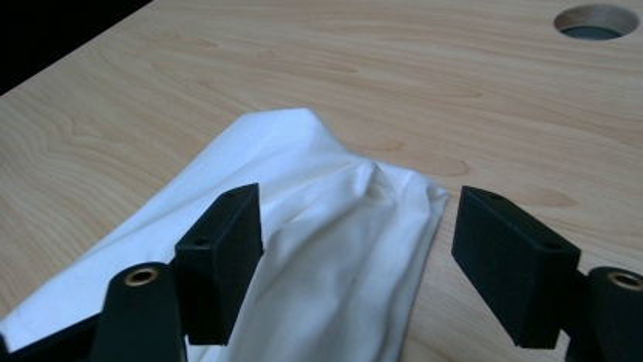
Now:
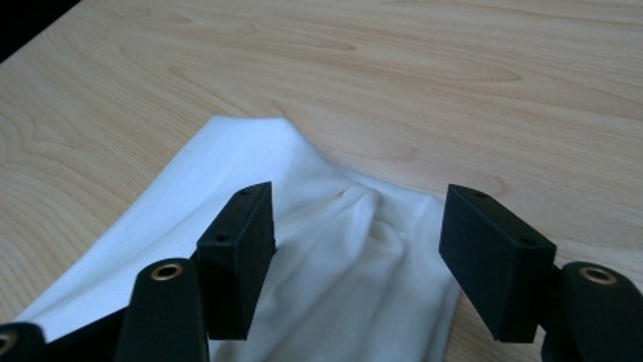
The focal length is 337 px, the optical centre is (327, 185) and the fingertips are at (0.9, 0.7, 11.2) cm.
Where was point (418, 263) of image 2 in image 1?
[403, 217]
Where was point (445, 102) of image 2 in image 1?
[426, 111]
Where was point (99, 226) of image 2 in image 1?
[139, 200]
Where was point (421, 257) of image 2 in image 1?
[405, 212]
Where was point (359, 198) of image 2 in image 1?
[362, 164]
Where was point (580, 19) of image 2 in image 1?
[525, 57]
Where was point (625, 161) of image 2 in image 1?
[551, 151]
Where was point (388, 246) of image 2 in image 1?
[382, 200]
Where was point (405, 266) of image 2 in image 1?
[393, 217]
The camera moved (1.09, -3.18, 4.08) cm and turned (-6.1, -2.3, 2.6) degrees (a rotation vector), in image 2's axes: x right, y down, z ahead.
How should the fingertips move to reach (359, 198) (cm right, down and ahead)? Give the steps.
Same point in image 1: (362, 164)
Lens distortion: small
Corrected for the turn = (362, 164) rotated by (6.1, 2.3, -2.6) degrees = (374, 125)
Shift in y = 125 - 198 = -73 px
Pixels from centre = 125 - 185 = -60 px
Depth = (focal length * move down - pixels from centre * move ahead) / shift = (337 * (-3.18) - (-60) * 4.08) / (-73) = (-1071.66 - (-244.8)) / (-73) = -826.86 / (-73) = 11.3 cm
Right of the camera = (x - centre x) * depth / focal length = (359 - 327) * 11.3 / 337 = 1.1 cm
Down from the camera = (y - centre y) * depth / focal length = (198 - 185) * 11.3 / 337 = 0.4 cm
Offset = (right, down, depth) - fingertips = (1.1, 0.4, 11.3) - (0.9, 0.7, 11.2) = (0.2, -0.3, 0.1) cm
Between the fingers? yes
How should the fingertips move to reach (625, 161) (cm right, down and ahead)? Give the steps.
Same point in image 1: (551, 151)
Lens distortion: small
Corrected for the turn = (551, 151) rotated by (6.1, 2.3, -2.6) degrees = (573, 102)
Shift in y = 102 - 161 = -59 px
Pixels from centre = 102 - 185 = -83 px
Depth = (focal length * move down - pixels from centre * move ahead) / shift = (337 * (-3.18) - (-83) * 4.08) / (-59) = (-1071.66 - (-338.64)) / (-59) = -733.02 / (-59) = 12.4 cm
Right of the camera = (x - centre x) * depth / focal length = (625 - 327) * 12.4 / 337 = 11.0 cm
Down from the camera = (y - centre y) * depth / focal length = (161 - 185) * 12.4 / 337 = -0.9 cm
Offset = (right, down, depth) - fingertips = (11.0, -0.9, 12.4) - (0.9, 0.7, 11.2) = (10.1, -1.6, 1.2) cm
Between the fingers? no
